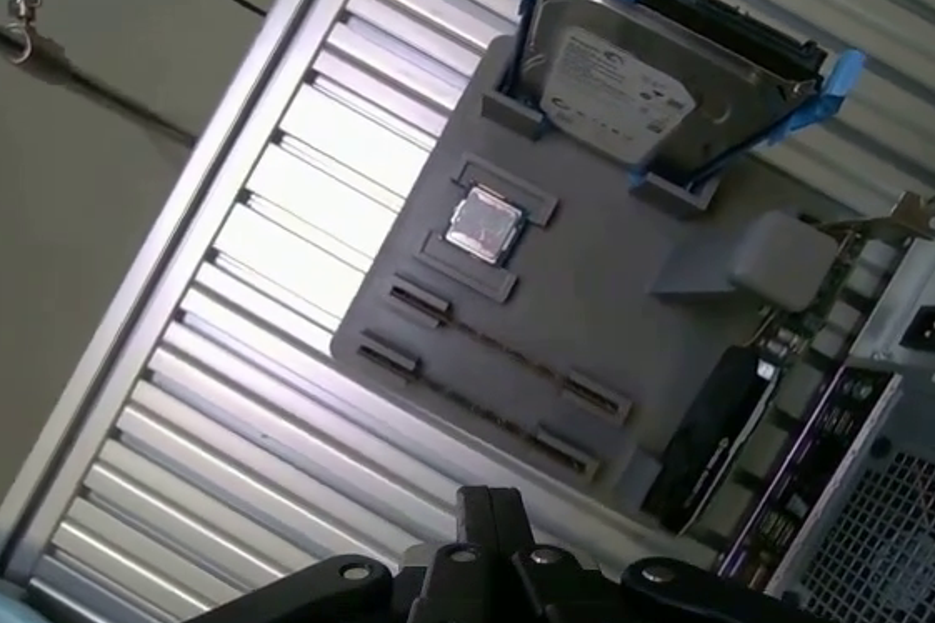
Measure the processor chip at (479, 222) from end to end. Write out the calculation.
Physical span ≈ 3.6 cm
Opposite edges: (455, 209), (514, 241)
Span in pixels = √((514 - 455)² + (241 - 209)²) = 67 px
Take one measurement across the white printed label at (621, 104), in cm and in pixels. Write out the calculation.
Physical span ≈ 5.9 cm
Opposite edges: (550, 68), (670, 130)
Span in pixels = √((670 - 550)² + (130 - 68)²) = 135 px
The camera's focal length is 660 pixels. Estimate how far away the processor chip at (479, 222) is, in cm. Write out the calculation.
Distance from the camera = focal length × physical span / span in pixels = 660 × 3.6 / 67 = 35.5 cm
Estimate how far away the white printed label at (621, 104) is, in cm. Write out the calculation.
Distance from the camera = focal length × physical span / span in pixels = 660 × 5.9 / 135 = 28.8 cm
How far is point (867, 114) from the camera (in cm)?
36.4
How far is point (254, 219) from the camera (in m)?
0.38
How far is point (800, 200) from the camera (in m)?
0.36
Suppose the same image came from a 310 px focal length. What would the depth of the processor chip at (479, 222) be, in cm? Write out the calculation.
Distance from the camera = focal length × physical span / span in pixels = 310 × 3.6 / 67 = 16.7 cm
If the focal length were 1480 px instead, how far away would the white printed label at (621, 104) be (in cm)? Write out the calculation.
Distance from the camera = focal length × physical span / span in pixels = 1480 × 5.9 / 135 = 64.7 cm
